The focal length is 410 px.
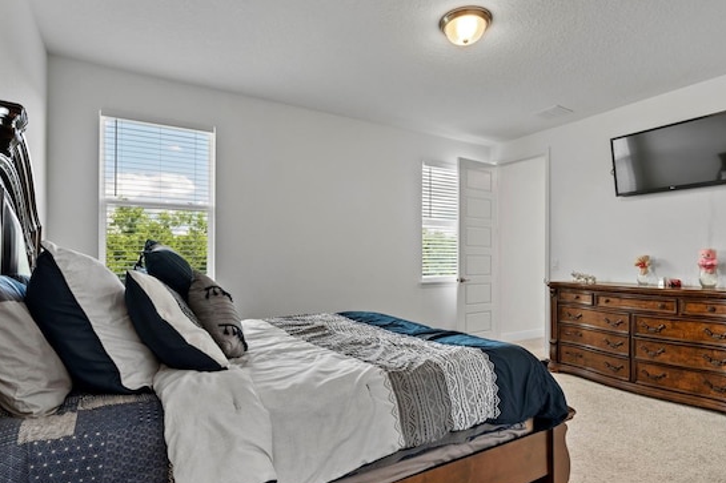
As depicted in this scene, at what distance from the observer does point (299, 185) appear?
4.08 metres

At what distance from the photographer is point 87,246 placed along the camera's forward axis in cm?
322

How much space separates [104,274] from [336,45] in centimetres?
226

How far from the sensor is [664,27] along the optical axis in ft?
8.75

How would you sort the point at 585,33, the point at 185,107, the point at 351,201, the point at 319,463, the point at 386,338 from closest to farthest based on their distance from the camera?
the point at 319,463
the point at 386,338
the point at 585,33
the point at 185,107
the point at 351,201

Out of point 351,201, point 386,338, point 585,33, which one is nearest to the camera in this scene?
point 386,338

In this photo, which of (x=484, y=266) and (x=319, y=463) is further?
(x=484, y=266)

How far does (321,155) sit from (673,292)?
3.35 meters

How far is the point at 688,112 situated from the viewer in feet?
11.8

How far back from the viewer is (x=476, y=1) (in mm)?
2438

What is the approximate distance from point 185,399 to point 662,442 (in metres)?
2.88

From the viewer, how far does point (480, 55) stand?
306 cm

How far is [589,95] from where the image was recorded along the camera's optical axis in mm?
3784

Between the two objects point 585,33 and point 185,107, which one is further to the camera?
point 185,107

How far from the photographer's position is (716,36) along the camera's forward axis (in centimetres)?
279

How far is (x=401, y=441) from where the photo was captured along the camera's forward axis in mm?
1393

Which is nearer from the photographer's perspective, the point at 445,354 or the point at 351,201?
the point at 445,354

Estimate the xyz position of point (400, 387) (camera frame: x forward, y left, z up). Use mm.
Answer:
(1471, -135, -531)

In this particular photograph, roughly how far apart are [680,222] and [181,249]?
14.5 ft

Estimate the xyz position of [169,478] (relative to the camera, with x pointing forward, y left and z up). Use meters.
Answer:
(1.10, 0.52, -0.64)

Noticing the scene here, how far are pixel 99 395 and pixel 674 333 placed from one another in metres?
3.90

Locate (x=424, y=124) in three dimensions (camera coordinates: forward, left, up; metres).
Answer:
(4.66, -0.69, 1.32)

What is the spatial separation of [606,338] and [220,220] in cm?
368
